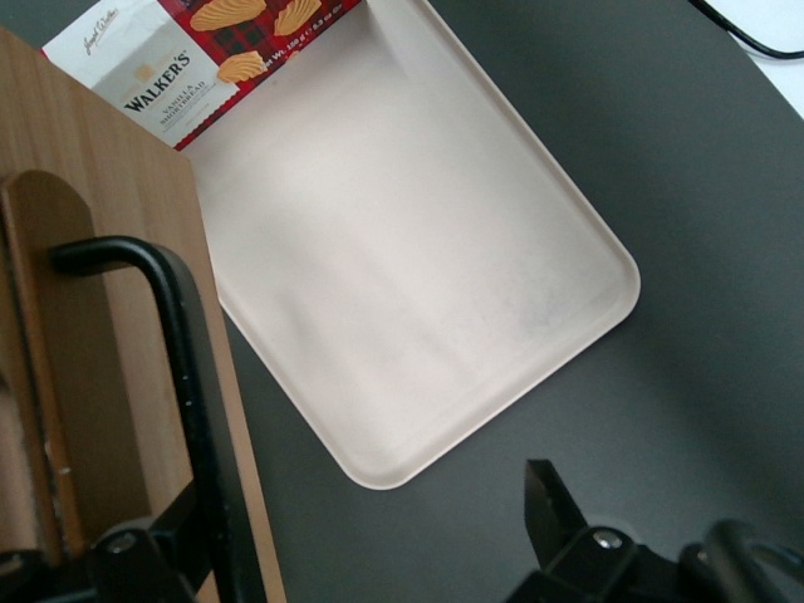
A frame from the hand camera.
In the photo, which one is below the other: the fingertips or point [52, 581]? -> point [52, 581]
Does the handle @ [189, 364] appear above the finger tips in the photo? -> yes
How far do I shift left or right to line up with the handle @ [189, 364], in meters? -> 0.043 meters left
